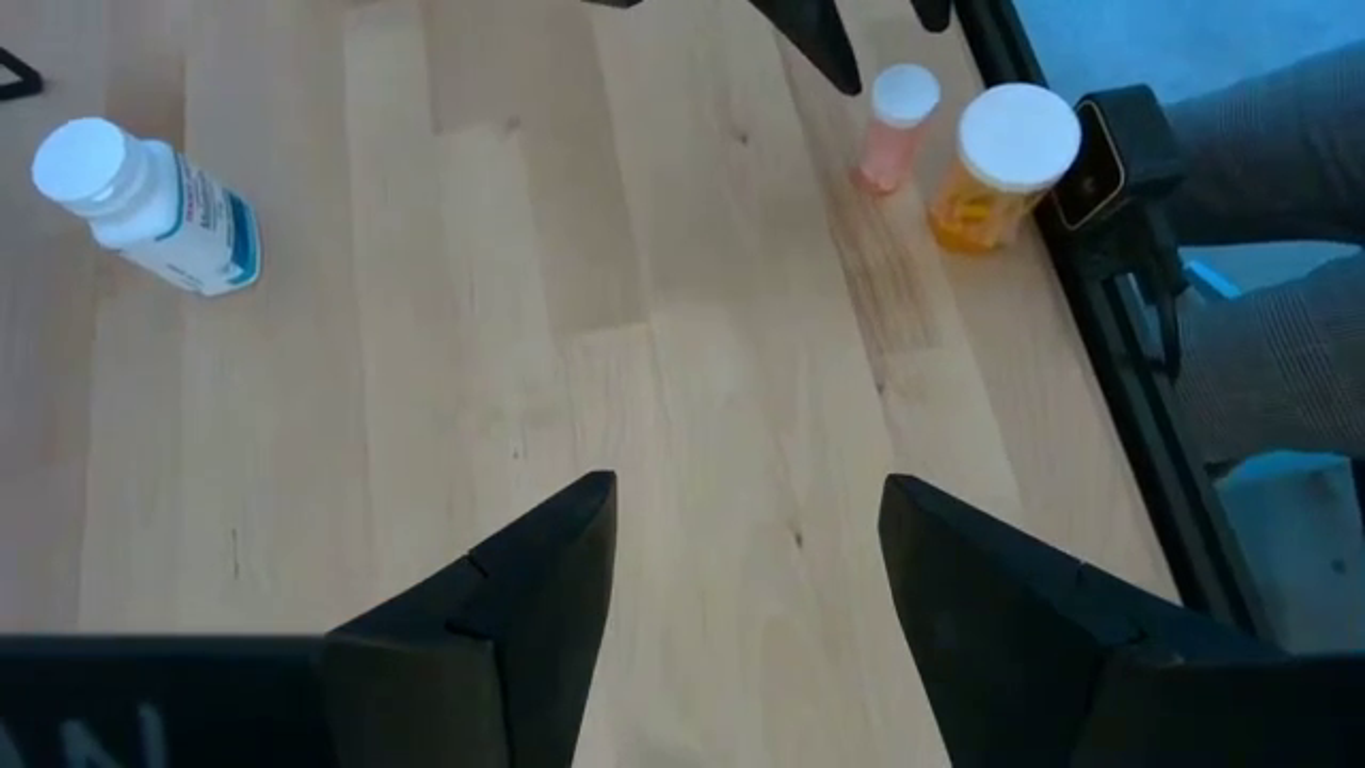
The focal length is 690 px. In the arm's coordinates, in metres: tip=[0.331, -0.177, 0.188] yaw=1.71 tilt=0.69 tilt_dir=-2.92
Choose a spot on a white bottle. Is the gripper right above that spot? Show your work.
White bottle: at (148, 203)
Spot straight below the gripper: (745, 587)
Error right in the image ≈ -0.250 m
Error up in the image ≈ 0.153 m
Image right, in the arm's axes = (cos(yaw), sin(yaw)) = (cos(1.71), sin(1.71)) = (-0.139, 0.990)
Image up, in the arm's axes = (-sin(yaw), cos(yaw)) = (-0.990, -0.139)
Move = error right × image right + error up × image up = -0.250 × (-0.139, 0.990) + 0.153 × (-0.990, -0.139) = (-0.117, -0.269) m
New position = tip + move = (0.331, -0.177) + (-0.117, -0.269) = (0.214, -0.446) m
Length of the move = √((-0.117)² + (-0.269)²) = 0.293 m
Lined up (within 0.02 m)? 0.293 ≥ 0.02, so no
